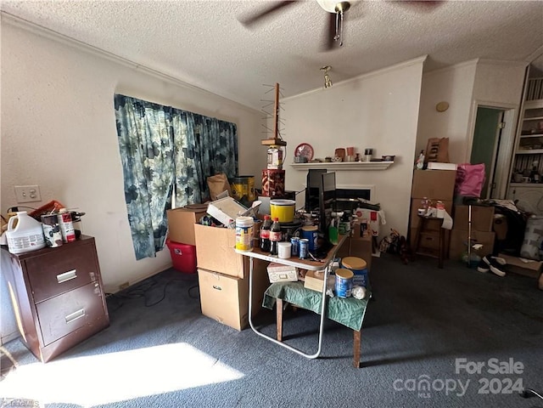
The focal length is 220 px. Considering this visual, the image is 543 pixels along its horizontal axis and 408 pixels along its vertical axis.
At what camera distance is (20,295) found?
1.38 meters

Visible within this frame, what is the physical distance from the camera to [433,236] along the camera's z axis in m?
2.84

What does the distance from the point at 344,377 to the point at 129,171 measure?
252 centimetres

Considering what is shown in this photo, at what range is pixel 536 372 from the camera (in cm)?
129

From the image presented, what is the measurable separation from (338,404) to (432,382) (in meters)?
0.60

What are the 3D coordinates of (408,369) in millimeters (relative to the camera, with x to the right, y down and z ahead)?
(846, 1019, 1330)

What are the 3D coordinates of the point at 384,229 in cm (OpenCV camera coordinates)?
(168, 37, 320)

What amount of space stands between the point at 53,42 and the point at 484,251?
15.8ft

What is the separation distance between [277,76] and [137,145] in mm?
1932

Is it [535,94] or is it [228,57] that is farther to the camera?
[535,94]

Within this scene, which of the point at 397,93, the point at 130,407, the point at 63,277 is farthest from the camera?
the point at 397,93

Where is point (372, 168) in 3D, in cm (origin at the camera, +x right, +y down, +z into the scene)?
(147, -51, 314)

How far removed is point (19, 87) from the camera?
1.55m

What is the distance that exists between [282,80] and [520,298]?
3.51 metres

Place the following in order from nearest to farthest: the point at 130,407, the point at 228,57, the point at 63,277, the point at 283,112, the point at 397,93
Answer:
the point at 130,407 → the point at 63,277 → the point at 228,57 → the point at 397,93 → the point at 283,112

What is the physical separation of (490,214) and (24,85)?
467cm

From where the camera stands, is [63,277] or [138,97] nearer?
[63,277]

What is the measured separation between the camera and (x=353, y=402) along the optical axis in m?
1.15

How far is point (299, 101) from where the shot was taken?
12.1 ft

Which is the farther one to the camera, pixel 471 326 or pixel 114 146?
pixel 114 146

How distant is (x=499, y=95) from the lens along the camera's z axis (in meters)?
2.92

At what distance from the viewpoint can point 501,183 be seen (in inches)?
126

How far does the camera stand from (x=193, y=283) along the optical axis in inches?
92.7
